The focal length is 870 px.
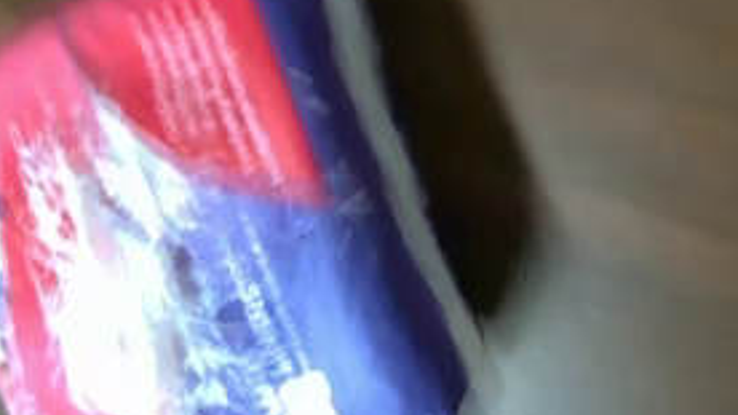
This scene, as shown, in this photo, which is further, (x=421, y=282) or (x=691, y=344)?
(x=691, y=344)

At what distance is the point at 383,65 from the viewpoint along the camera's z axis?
0.23 m

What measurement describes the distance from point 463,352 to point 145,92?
0.10 m

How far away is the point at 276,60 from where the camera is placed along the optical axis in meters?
0.18

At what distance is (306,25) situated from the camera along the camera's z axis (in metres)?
0.18

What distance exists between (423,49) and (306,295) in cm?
7.5

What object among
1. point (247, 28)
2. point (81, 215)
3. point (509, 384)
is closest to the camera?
point (247, 28)

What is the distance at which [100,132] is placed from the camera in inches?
7.45

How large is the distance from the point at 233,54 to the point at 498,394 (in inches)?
5.07

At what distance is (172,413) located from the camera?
0.21m

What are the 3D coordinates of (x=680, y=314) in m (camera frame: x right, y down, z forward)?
(0.080, 0.027, 0.232)

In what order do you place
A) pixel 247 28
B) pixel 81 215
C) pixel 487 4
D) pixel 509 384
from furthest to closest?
1. pixel 509 384
2. pixel 487 4
3. pixel 81 215
4. pixel 247 28

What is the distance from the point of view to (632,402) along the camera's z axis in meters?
0.24

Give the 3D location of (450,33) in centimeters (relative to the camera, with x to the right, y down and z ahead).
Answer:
(2.1, -4.5, 22.4)

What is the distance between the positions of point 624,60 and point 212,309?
11.6 centimetres

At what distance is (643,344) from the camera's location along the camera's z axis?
0.779 feet

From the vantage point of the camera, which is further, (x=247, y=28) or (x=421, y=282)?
(x=421, y=282)

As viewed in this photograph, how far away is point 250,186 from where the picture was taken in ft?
0.61

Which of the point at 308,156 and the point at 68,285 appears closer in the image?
the point at 308,156

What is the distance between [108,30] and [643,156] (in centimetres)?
13.3

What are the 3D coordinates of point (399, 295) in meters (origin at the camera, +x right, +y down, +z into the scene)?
(0.006, 0.019, 0.195)

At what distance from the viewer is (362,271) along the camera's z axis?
0.19m
